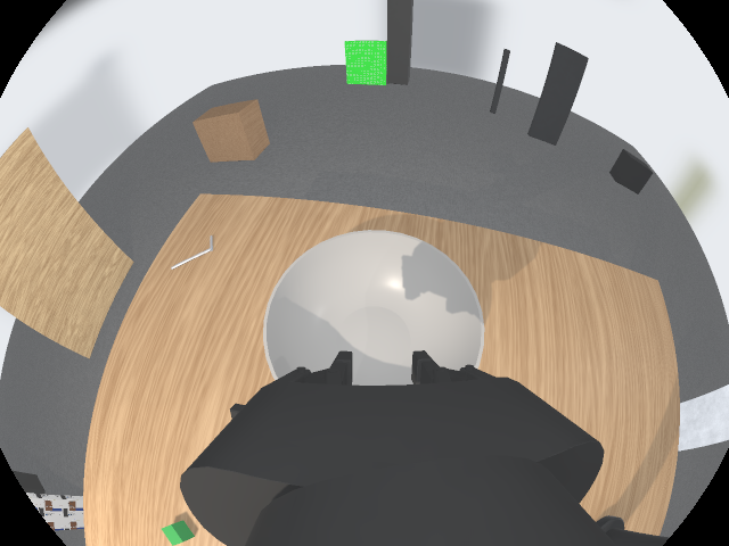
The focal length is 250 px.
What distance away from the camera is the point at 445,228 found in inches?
13.06

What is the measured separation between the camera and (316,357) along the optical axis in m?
0.231

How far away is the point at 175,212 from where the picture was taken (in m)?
1.342

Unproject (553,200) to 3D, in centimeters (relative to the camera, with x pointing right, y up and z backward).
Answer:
(126.1, 48.4, -130.7)

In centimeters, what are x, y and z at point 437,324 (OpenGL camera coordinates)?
(7.3, -5.2, -24.0)

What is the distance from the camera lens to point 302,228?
1.109 ft

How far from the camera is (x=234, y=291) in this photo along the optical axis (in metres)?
0.287

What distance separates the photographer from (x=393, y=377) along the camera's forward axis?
227mm

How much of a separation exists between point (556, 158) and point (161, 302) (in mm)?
2645

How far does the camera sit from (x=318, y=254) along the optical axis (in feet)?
0.796

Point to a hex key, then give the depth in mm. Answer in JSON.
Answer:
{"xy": [197, 255], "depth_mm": 316}

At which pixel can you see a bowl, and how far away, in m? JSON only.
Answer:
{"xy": [373, 309], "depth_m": 0.267}

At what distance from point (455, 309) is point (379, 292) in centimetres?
8.4

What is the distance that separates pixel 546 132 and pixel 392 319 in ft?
8.671

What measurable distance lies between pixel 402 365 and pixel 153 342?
32.4 centimetres

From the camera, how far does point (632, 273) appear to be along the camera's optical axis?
0.280 meters

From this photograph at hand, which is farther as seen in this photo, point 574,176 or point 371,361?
point 574,176

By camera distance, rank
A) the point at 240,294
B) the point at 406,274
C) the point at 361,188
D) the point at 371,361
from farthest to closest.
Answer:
the point at 361,188
the point at 240,294
the point at 406,274
the point at 371,361

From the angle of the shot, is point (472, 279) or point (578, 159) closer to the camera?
point (472, 279)
